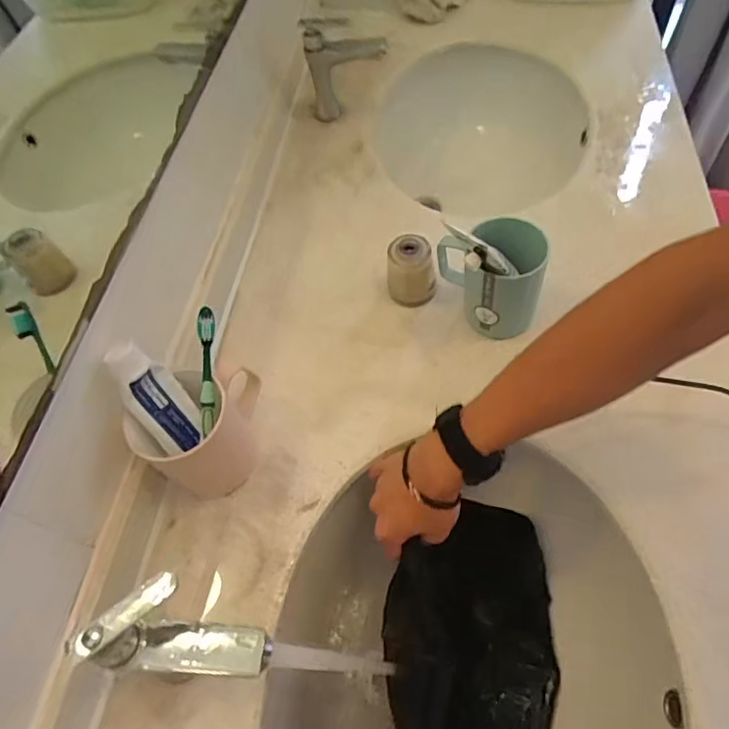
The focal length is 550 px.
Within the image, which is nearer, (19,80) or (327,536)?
(327,536)

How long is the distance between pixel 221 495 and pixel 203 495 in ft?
0.052

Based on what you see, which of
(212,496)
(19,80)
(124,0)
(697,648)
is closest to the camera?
(697,648)

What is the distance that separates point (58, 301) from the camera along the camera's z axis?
0.720 metres

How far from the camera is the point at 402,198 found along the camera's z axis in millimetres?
718

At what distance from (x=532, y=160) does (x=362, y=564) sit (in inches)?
26.88

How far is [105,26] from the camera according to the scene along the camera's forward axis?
1.124 m

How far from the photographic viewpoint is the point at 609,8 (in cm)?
100.3

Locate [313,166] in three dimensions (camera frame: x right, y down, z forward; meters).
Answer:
(-0.070, -0.276, 0.767)

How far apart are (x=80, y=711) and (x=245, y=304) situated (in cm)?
39.9

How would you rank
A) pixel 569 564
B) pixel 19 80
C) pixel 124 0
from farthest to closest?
pixel 19 80
pixel 124 0
pixel 569 564

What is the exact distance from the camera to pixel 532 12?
97.7 centimetres

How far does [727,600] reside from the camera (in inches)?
17.36

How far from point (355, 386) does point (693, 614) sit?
36.0cm

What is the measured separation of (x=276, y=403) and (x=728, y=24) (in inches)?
46.85

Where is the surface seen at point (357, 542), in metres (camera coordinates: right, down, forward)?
(-0.007, 0.203, 0.643)

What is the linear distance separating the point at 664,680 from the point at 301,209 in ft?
2.158

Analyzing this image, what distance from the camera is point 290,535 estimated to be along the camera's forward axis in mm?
514

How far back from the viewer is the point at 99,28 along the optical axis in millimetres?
1130

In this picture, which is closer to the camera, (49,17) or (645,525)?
(645,525)

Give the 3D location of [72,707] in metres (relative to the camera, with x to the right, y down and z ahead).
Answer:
(-0.216, 0.255, 0.438)

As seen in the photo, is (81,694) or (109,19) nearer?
(81,694)

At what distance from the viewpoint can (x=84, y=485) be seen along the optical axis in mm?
481
